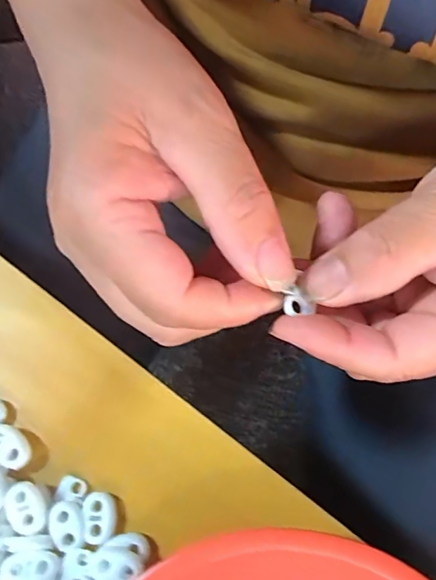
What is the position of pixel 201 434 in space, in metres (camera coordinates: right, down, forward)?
(-0.008, 0.071, 0.224)

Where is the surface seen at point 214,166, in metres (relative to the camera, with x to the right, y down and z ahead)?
(0.000, -0.036, 0.146)

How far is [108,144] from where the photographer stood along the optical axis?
0.473 ft

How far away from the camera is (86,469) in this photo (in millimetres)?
219

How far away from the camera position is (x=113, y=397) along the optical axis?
23.3 centimetres

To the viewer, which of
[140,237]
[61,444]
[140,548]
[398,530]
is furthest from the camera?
[398,530]

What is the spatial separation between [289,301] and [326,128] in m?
0.121

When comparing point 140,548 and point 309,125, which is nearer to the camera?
point 140,548

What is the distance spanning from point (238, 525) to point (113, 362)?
0.326ft

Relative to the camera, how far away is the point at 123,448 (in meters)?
0.224

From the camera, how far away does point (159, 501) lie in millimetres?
213

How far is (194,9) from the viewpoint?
0.233 metres

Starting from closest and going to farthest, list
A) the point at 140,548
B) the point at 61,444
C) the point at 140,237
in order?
the point at 140,237
the point at 140,548
the point at 61,444

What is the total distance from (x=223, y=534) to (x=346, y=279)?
0.422 ft

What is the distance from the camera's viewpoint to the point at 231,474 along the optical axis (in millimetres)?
215

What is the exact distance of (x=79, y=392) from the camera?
0.768ft

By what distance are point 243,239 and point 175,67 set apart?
0.057 metres

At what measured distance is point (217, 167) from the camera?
146 millimetres

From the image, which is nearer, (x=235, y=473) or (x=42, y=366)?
(x=235, y=473)

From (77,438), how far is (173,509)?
5.7cm

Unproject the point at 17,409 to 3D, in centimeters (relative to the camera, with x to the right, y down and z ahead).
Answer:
(-9.6, 5.9, 23.1)

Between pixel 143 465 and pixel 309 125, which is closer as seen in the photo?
pixel 143 465

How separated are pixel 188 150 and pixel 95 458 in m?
0.151
